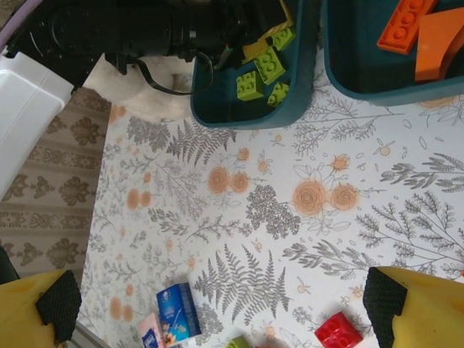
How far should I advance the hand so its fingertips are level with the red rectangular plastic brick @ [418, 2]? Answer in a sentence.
The remaining forward travel before the fingers are even with the red rectangular plastic brick @ [418, 2] is 28.9cm.
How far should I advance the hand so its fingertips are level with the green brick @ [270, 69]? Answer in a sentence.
The remaining forward travel before the fingers are even with the green brick @ [270, 69] is 37.8cm.
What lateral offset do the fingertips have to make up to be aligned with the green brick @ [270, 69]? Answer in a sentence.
Seen from the wrist camera, the green brick @ [270, 69] is offset from the fingertips by 7.2cm right.
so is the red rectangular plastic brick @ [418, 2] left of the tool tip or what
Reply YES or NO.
NO
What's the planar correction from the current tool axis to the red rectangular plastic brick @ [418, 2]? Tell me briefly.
Move 20.1cm right and 7.7cm up.
